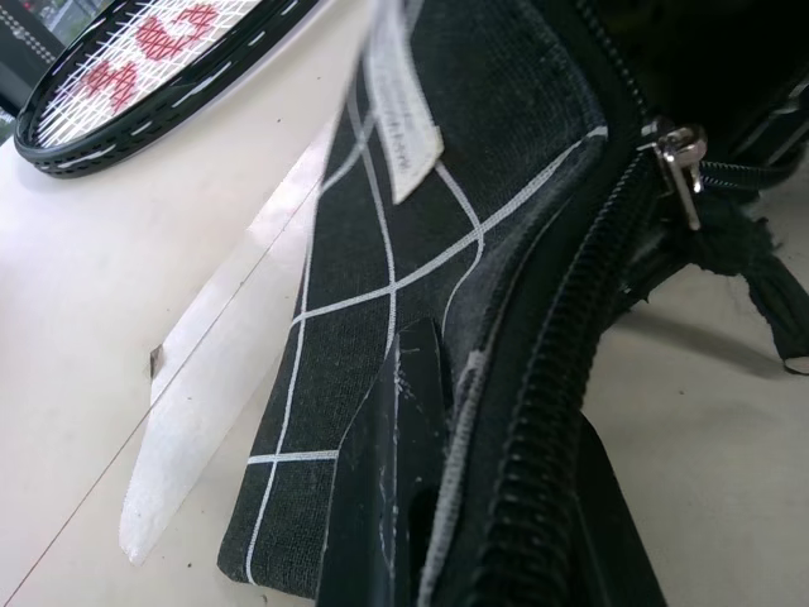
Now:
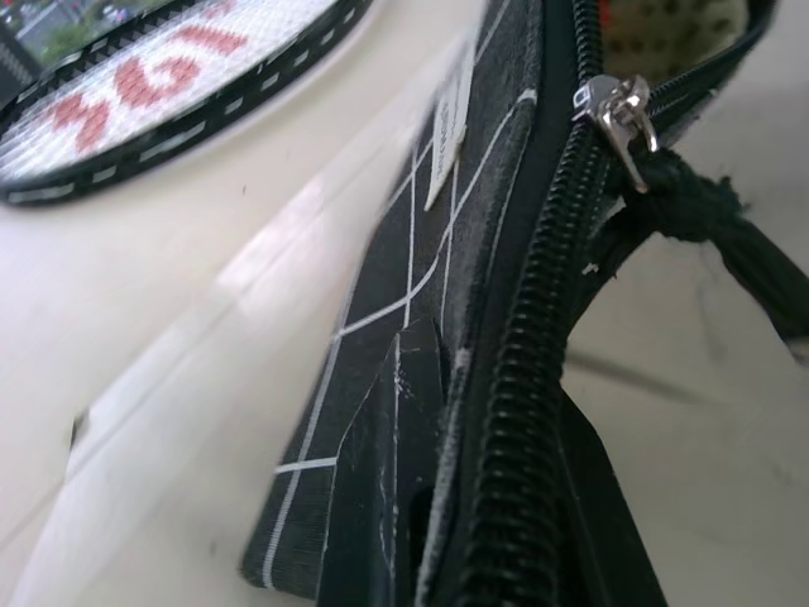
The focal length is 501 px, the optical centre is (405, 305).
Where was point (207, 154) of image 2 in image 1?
[236, 96]
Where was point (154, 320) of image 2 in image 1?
[208, 255]
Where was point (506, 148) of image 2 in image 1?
on the gripper
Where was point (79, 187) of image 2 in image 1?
[120, 144]
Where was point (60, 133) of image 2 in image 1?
[94, 99]
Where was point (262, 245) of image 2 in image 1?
[300, 172]
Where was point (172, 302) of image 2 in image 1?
[222, 237]
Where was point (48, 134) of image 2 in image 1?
[84, 102]
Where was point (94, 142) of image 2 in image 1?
[127, 100]
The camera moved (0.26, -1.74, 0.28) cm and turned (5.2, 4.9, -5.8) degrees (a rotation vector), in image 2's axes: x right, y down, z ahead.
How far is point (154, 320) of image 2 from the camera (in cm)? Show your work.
In image 1: (208, 255)
Lens distortion: small
Corrected for the turn = (208, 255) rotated by (-5.2, -4.9, 5.8) degrees = (162, 277)
Parallax in y = 277 - 320 = -43 px
Pixels from centre = 277 - 305 = -28 px
Depth = (focal length * move down - pixels from centre * move ahead) / parallax = (501 * (-1.74) - (-28) * 0.28) / (-43) = (-871.74 - (-7.84)) / (-43) = -863.9 / (-43) = 20.1 cm
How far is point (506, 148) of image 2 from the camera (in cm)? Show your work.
In image 1: it moves with the camera, so can't triangulate
Depth ~ 7.6 cm
